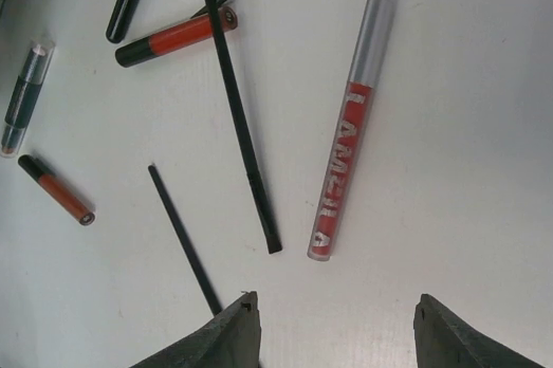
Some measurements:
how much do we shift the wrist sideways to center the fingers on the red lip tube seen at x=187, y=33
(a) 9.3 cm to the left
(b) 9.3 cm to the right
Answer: a
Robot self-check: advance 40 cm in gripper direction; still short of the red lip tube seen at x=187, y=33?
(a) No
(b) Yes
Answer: a
